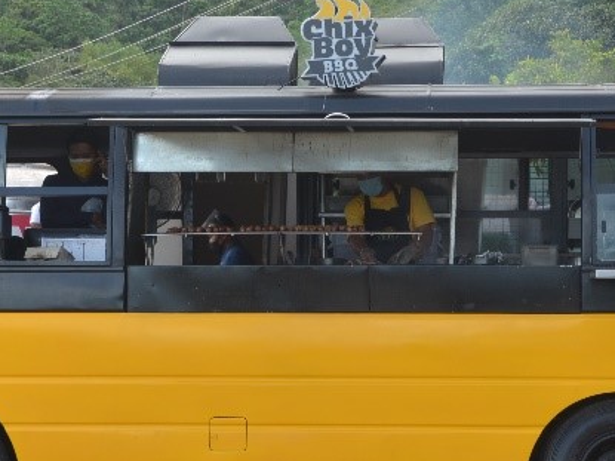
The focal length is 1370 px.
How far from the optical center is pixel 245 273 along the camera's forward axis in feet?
28.2

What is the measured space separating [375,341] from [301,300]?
1.75 ft

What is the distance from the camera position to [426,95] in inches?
337

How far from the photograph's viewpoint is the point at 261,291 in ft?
28.2

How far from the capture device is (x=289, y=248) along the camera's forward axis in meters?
8.76

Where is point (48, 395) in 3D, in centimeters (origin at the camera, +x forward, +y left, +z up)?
(862, 163, -103)

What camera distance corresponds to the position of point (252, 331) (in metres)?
8.53

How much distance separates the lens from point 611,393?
8.37 m

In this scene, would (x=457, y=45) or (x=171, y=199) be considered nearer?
(x=171, y=199)

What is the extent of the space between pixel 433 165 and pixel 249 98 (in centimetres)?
124

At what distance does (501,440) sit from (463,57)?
28.4m

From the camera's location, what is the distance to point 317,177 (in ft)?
29.0

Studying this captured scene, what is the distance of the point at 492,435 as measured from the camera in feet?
27.4

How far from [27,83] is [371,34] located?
1400 inches

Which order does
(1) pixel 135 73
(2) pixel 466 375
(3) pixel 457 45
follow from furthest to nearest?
(1) pixel 135 73 → (3) pixel 457 45 → (2) pixel 466 375

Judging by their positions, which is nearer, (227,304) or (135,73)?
(227,304)

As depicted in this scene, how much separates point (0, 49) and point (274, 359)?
4061 cm

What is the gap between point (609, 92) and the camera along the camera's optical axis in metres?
8.52

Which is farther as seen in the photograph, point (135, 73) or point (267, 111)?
point (135, 73)

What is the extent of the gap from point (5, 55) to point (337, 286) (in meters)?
39.6

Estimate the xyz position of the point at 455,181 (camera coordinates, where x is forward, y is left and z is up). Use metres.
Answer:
(8.84, -0.96, 0.32)

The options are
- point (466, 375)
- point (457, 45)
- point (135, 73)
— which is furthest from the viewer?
point (135, 73)

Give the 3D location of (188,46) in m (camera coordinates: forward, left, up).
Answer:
(9.62, 0.83, 1.29)
